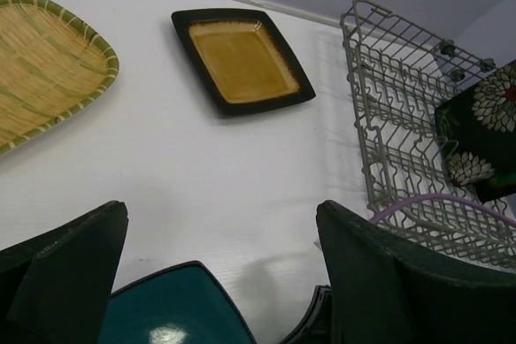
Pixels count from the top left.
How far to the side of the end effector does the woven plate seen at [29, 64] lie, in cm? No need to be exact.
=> 23 centimeters to the left.
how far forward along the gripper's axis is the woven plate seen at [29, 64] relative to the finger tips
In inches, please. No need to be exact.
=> Approximately 10 inches.
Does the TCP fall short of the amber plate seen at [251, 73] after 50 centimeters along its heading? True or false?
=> False.
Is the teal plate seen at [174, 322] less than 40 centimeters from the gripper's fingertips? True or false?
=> True.
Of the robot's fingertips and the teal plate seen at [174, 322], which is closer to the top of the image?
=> The robot's fingertips.
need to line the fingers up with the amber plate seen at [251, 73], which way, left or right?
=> Right.
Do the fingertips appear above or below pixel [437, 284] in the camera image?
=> Above.
